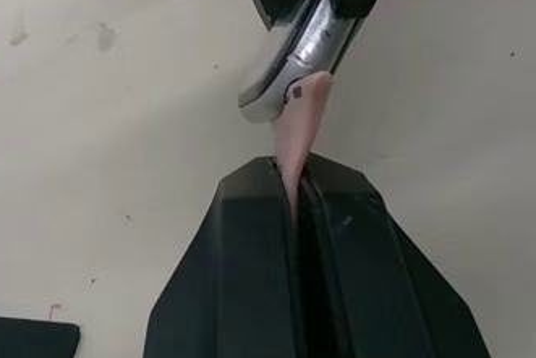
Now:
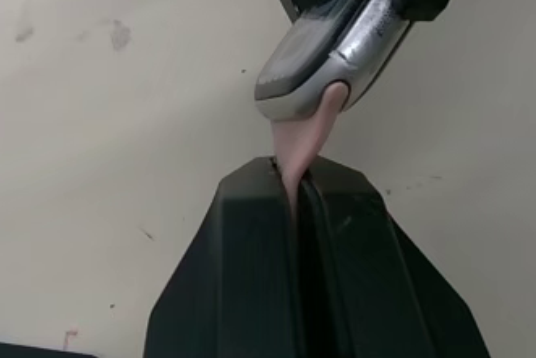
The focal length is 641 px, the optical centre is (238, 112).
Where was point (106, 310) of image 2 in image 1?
[87, 285]
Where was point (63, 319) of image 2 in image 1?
[49, 296]
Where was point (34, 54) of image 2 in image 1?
[28, 58]
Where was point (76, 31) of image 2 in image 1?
[67, 36]
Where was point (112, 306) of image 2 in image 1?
[93, 282]
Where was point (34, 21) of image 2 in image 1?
[28, 28]
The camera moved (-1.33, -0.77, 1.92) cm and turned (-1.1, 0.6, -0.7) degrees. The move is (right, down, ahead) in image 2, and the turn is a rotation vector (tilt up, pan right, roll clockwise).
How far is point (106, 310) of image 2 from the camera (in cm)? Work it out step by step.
Match in image 1: (87, 285)
Lens distortion: small
With the camera's turn undone = (87, 285) rotated by (1.1, -0.6, 0.7) degrees = (79, 270)
Disparity in y = 270 - 310 = -40 px
Pixels from centre = 270 - 112 = 158 px
Depth = (focal length * move down - pixels from centre * move ahead) / disparity = (641 * (-0.77) - 158 * 1.92) / (-40) = (-493.57 - 303.36) / (-40) = -796.93 / (-40) = 19.9 cm
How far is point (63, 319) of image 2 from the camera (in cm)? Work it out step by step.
Match in image 1: (49, 296)
Lens distortion: small
With the camera's turn undone = (49, 296) rotated by (1.1, -0.6, 0.7) degrees = (41, 281)
Disparity in y = 281 - 319 = -38 px
Pixels from centre = 281 - 112 = 169 px
Depth = (focal length * move down - pixels from centre * move ahead) / disparity = (641 * (-0.77) - 169 * 1.92) / (-38) = (-493.57 - 324.48) / (-38) = -818.05 / (-38) = 21.5 cm
